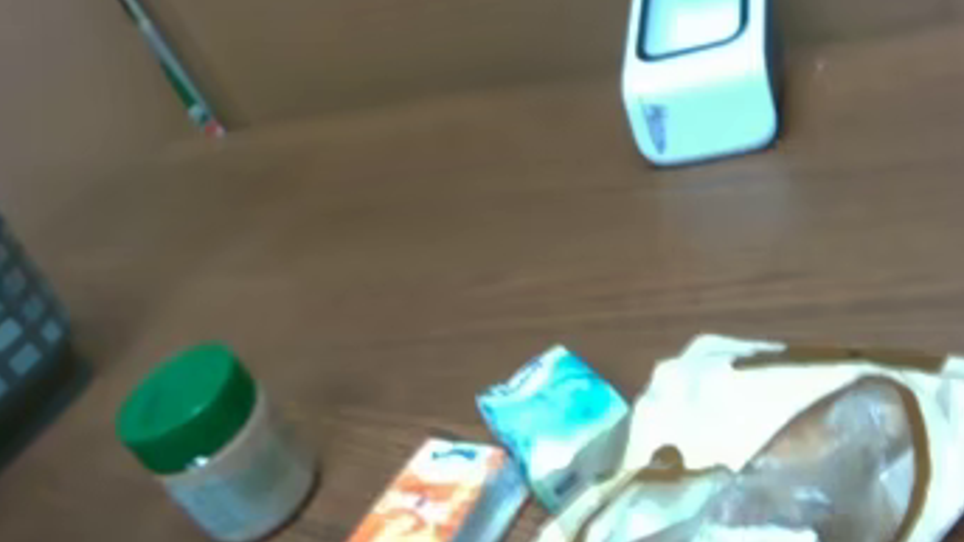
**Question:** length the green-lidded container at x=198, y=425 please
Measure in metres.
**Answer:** Best guess, 0.098 metres.

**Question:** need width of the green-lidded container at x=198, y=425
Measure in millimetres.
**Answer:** That'd be about 61 millimetres.

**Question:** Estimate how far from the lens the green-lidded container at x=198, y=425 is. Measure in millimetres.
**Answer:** 419 millimetres.

